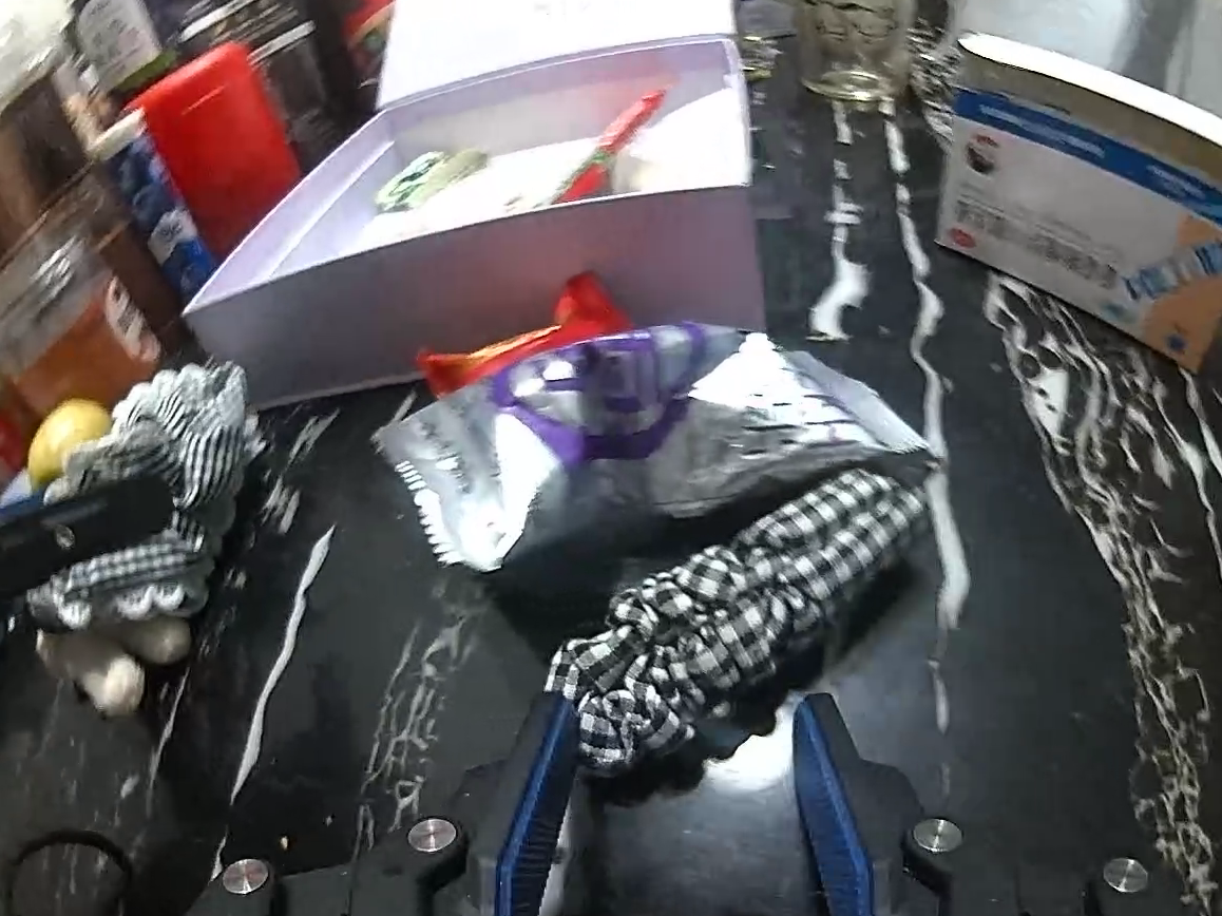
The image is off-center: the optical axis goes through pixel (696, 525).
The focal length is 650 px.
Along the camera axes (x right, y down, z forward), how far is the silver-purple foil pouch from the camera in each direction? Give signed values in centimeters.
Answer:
(-1.8, -2.1, 13.9)
